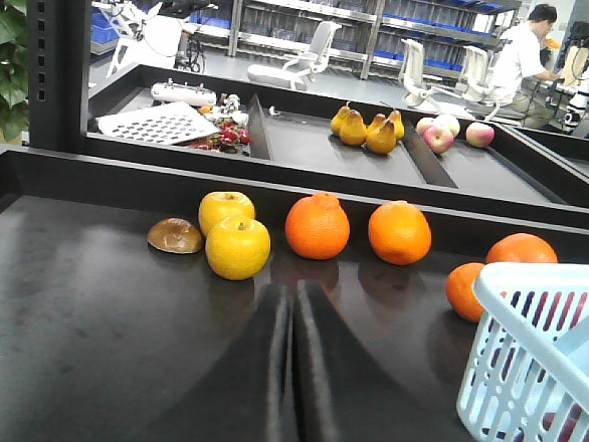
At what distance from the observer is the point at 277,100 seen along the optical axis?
1490mm

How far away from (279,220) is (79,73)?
381 millimetres

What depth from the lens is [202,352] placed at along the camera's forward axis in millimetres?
518

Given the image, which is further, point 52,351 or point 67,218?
point 67,218

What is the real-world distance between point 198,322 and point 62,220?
0.284m

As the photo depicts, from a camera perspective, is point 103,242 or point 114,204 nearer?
point 103,242

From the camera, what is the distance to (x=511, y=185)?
4.096 ft

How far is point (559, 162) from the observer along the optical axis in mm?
1265

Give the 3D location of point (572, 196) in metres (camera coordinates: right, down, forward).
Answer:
(0.658, -0.059, 1.188)

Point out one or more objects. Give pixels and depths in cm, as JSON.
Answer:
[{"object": "basket", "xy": [530, 358], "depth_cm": 39.8}]

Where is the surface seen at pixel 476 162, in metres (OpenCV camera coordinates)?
(0.509, -0.164, 1.386)

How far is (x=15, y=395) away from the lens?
425 mm

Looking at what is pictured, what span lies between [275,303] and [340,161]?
1.090 m

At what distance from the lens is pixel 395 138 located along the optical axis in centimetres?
129.6

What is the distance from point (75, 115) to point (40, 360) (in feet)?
1.443

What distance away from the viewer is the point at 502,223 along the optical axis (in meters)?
0.826

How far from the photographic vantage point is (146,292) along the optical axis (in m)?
0.589

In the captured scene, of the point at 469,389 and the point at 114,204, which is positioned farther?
the point at 114,204
